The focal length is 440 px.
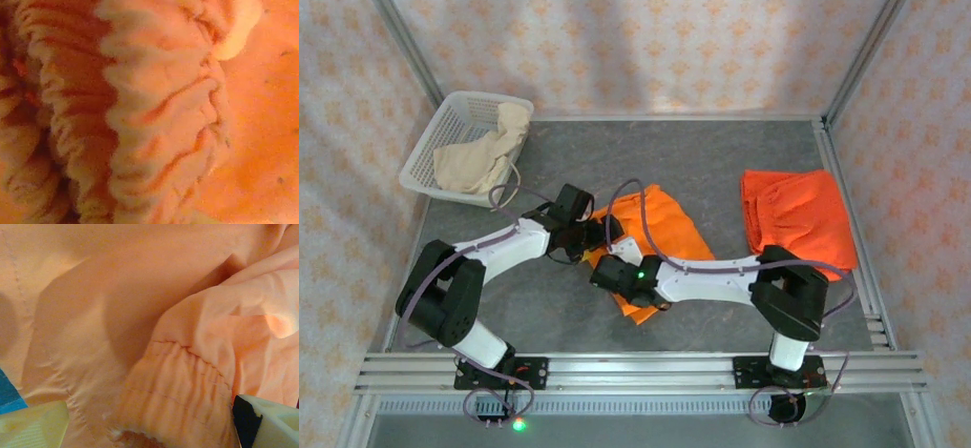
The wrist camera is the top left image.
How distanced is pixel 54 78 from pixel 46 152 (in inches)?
0.54

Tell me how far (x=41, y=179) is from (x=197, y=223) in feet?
0.096

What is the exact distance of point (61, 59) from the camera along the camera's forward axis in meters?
0.072

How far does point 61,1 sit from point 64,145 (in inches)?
0.94

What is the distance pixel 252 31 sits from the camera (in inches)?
4.64

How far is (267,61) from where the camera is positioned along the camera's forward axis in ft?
0.400

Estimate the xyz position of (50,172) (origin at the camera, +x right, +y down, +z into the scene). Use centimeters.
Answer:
(-1.7, 1.0, 7.5)

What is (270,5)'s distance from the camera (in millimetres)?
120

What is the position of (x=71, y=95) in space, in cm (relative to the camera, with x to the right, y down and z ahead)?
(-1.3, -0.3, 7.2)

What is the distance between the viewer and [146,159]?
66mm

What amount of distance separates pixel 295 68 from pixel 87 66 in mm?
72

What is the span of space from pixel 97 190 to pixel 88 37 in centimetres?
2.5

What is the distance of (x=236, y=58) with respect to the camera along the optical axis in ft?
0.390

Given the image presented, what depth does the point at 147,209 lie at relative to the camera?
0.065 meters

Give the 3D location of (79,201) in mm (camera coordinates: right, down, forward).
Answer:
(-11, 14, 70)

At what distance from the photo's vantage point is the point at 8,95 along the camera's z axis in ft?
0.249

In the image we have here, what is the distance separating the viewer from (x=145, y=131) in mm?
67
